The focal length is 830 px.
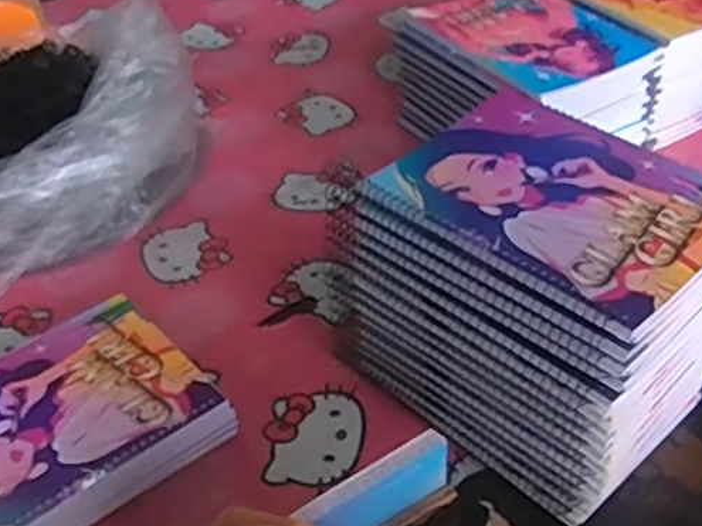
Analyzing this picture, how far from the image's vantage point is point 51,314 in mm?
717

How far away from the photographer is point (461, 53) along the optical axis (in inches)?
30.77

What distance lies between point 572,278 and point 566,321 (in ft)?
0.080

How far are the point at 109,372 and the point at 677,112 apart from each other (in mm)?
601

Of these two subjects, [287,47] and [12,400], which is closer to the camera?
[12,400]

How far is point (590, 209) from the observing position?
0.493 m

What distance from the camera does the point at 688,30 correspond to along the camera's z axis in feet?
2.571

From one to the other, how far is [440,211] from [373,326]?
118 millimetres

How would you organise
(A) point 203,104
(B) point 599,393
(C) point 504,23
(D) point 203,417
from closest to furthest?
(B) point 599,393
(D) point 203,417
(C) point 504,23
(A) point 203,104

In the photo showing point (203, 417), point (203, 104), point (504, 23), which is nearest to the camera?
point (203, 417)

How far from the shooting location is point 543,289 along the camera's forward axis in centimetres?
43.9

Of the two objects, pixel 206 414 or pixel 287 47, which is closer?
pixel 206 414

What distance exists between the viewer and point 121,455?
52.8cm

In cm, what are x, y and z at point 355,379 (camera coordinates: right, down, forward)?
(0.4, 8.8, 63.0)

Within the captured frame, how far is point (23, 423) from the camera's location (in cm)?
55.5

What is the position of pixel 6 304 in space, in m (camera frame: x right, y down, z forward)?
(-0.294, 0.036, 0.729)

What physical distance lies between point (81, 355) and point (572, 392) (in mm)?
345

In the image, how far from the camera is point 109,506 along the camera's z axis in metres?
0.518

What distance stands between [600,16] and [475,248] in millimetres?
457

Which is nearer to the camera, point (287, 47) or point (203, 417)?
point (203, 417)

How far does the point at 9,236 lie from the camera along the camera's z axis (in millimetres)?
700

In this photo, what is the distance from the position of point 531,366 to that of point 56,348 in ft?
1.120

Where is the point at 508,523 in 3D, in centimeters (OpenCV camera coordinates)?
(10.2, 16.9, 53.0)
